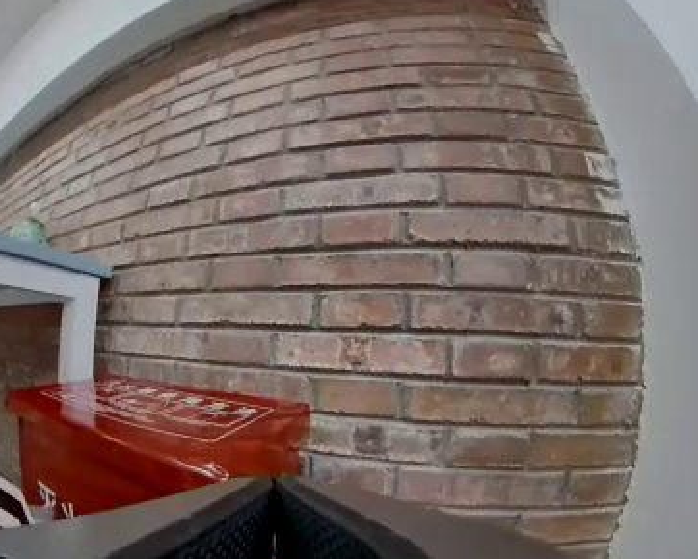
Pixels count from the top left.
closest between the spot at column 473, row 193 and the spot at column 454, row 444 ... the spot at column 454, row 444
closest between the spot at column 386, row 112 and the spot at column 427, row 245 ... the spot at column 427, row 245
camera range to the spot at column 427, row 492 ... 13 in
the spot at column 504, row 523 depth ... 12 in
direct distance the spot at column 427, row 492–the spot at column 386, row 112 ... 23 in
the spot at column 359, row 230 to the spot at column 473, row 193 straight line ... 7 in
